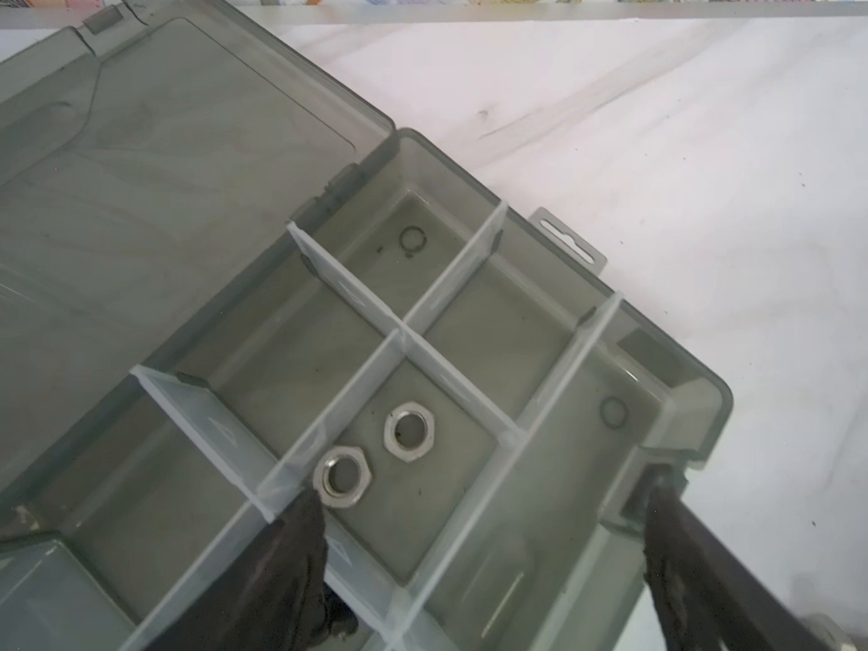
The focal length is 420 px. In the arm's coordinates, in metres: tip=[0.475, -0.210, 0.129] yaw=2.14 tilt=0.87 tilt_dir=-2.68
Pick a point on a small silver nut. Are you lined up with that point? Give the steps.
Small silver nut: at (411, 411)
Going straight down, the gripper lands at: (452, 488)
Offset right in the image ≈ -0.020 m
Offset up in the image ≈ 0.032 m
Image right, in the arm's axes = (cos(yaw), sin(yaw)) = (cos(2.14), sin(2.14)) = (-0.539, 0.842)
Image up, in the arm's axes = (-sin(yaw), cos(yaw)) = (-0.842, -0.539)
Move = offset right × image right + offset up × image up = -0.020 × (-0.539, 0.842) + 0.032 × (-0.842, -0.539) = (-0.016, -0.034) m
Goal = tip + move = (0.475, -0.210) + (-0.016, -0.034) = (0.459, -0.244) m
Distance to move = √((-0.016)² + (-0.034)²) = 0.038 m
Lined up (within 0.02 m)? 0.038 ≥ 0.02, so no
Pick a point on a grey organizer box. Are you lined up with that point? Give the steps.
Grey organizer box: at (113, 177)
Going straight down, the gripper lands at: (452, 488)
Offset right in the image ≈ -0.188 m
Offset up in the image ≈ 0.146 m
Image right, in the arm's axes = (cos(yaw), sin(yaw)) = (cos(2.14), sin(2.14)) = (-0.539, 0.842)
Image up, in the arm's axes = (-sin(yaw), cos(yaw)) = (-0.842, -0.539)
Move = offset right × image right + offset up × image up = -0.188 × (-0.539, 0.842) + 0.146 × (-0.842, -0.539) = (-0.022, -0.237) m
Goal = tip + move = (0.475, -0.210) + (-0.022, -0.237) = (0.453, -0.447) m
Distance to move = √((-0.022)² + (-0.237)²) = 0.238 m
Lined up (within 0.02 m)? 0.238 ≥ 0.02, so no
